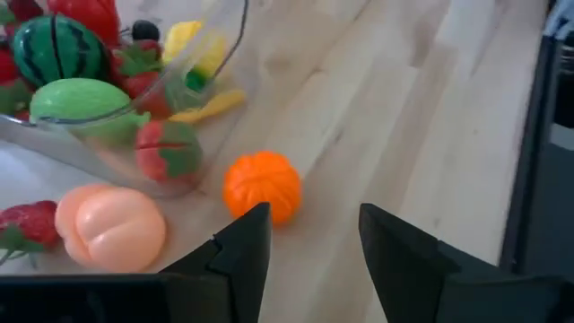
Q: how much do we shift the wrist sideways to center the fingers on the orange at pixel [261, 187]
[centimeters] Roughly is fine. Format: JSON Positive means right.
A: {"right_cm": -3}
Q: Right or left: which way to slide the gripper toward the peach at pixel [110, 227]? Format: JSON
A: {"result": "left"}
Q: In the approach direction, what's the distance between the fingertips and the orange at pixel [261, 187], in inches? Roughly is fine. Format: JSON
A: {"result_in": 3}
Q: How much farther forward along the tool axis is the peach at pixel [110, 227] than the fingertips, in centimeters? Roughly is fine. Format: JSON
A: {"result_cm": 4}
